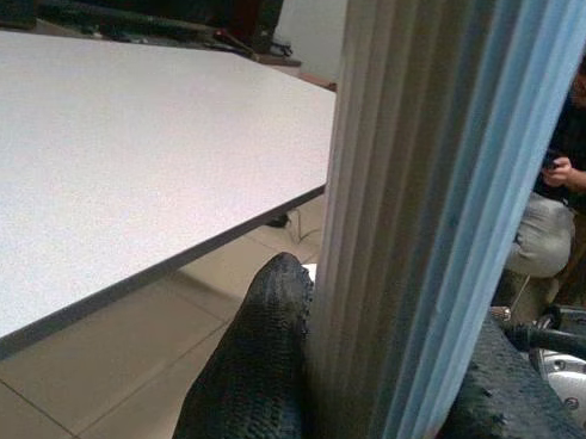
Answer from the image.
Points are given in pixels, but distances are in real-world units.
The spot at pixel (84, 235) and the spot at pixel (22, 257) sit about 53mm from each other.
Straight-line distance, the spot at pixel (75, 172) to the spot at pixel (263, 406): 466mm.
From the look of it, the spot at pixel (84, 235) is 379mm from the camera.
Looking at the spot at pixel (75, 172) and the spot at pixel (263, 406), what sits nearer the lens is the spot at pixel (263, 406).
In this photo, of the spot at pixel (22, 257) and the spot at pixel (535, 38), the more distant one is the spot at pixel (22, 257).
